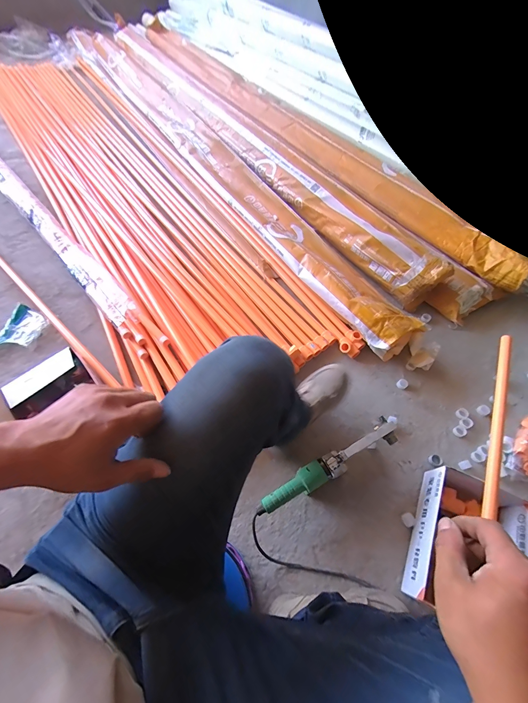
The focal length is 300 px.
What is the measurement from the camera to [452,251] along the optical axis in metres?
1.078

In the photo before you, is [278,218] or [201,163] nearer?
[278,218]

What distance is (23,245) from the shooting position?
4.016 ft

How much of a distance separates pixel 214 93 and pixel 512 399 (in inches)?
79.96

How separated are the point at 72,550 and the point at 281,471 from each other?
0.514m

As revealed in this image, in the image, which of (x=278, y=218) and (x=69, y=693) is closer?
(x=69, y=693)

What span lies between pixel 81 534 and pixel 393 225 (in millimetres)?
1179

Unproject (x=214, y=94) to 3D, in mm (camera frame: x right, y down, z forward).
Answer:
(-278, -1434, 1666)

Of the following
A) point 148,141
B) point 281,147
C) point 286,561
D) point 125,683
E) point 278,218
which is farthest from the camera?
point 148,141

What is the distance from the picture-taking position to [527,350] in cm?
96.2

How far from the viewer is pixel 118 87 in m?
1.972

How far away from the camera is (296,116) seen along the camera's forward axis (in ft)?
5.154

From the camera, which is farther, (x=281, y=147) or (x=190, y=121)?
(x=190, y=121)

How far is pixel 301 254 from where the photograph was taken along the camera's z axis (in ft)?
3.438

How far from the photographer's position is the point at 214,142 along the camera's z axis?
59.67 inches

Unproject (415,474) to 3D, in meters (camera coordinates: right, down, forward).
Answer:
(0.398, 0.324, 0.784)

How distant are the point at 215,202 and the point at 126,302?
2.298ft

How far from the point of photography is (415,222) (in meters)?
1.164

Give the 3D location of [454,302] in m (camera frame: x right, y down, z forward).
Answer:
(0.636, -0.165, 1.000)

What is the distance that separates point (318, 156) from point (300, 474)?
1.396m

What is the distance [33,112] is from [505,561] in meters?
2.719

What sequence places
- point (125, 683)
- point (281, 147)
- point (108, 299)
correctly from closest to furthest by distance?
1. point (125, 683)
2. point (108, 299)
3. point (281, 147)

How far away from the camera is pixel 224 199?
1284 millimetres
